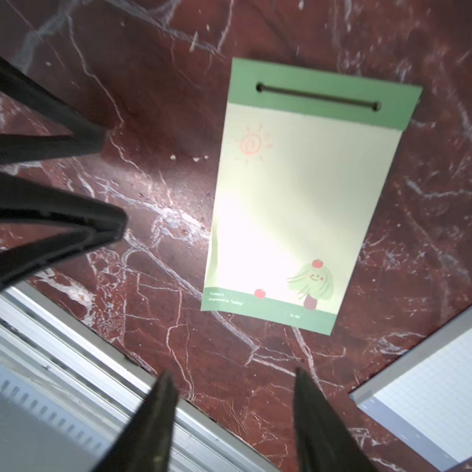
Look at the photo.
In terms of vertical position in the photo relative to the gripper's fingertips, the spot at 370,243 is further up.
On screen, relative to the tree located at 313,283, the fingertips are lower.
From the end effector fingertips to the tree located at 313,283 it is 0.096 metres.
